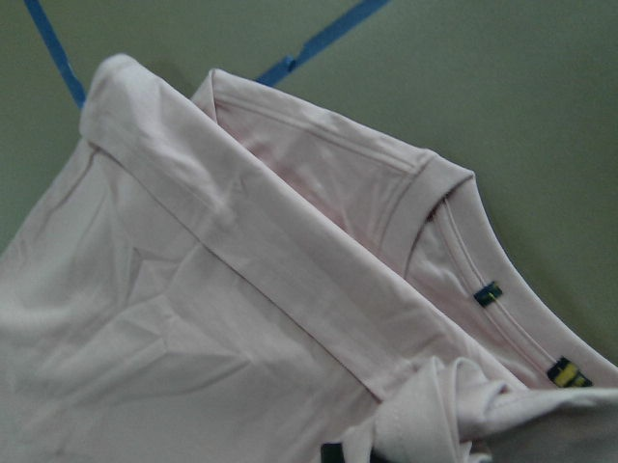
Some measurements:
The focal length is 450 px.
In terms of distance to the camera, between the spot at pixel [74, 137] and the spot at pixel [291, 75] the larger belongs to the spot at pixel [74, 137].
A string stretched from the spot at pixel [76, 242] to the spot at pixel [577, 112] would measure 11.6 inches.
Comparing the spot at pixel [171, 239] with the spot at pixel [536, 100], the nearer to the camera is the spot at pixel [536, 100].
